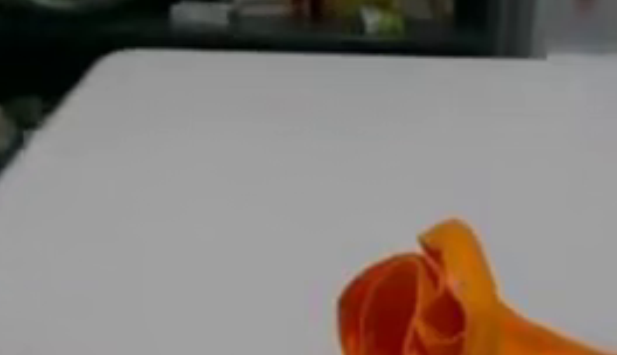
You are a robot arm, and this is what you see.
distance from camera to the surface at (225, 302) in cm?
36.5
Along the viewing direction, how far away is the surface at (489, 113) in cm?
54.1
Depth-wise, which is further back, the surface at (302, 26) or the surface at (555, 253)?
surface at (302, 26)
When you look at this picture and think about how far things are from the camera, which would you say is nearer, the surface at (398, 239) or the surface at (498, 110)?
surface at (398, 239)
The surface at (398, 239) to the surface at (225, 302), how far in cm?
9.9
